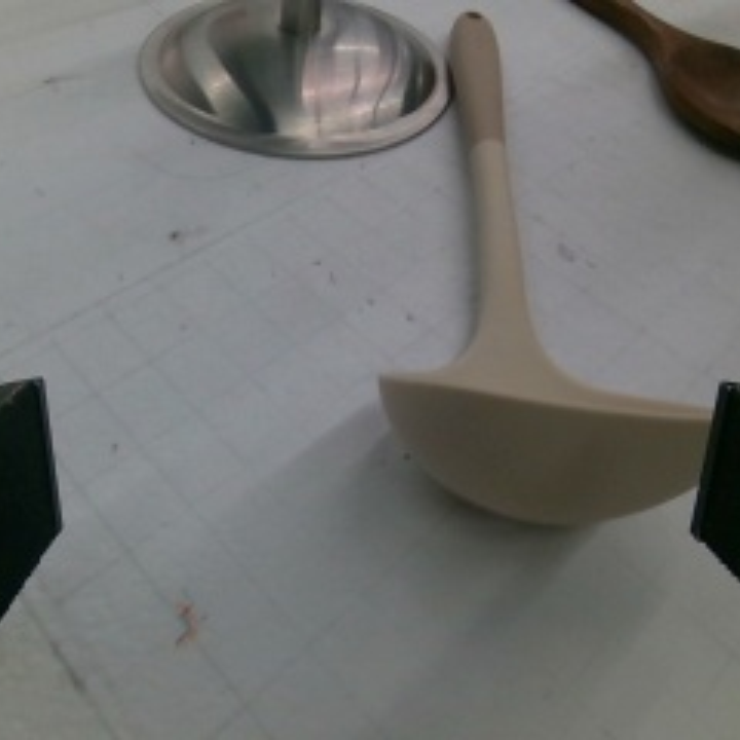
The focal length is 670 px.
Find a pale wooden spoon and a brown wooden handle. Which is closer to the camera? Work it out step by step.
Pale wooden spoon: at (556, 451), depth ≈ 14.7 cm
Brown wooden handle: at (473, 44), depth ≈ 31.4 cm
Depths: 14.7 < 31.4
Closer: pale wooden spoon
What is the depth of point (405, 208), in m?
0.263
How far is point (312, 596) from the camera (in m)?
0.169
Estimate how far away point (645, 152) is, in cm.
30.0
